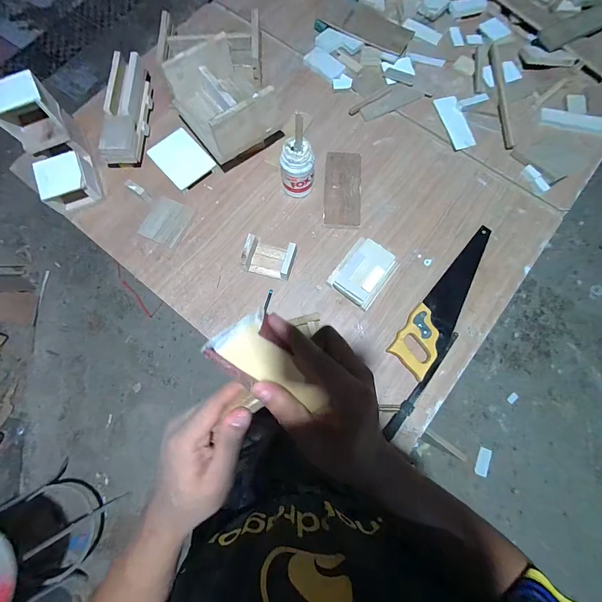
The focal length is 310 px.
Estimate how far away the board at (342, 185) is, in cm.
78.4
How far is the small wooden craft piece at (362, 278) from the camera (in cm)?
71.9
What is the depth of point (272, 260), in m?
0.703
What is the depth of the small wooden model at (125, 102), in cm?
80.6
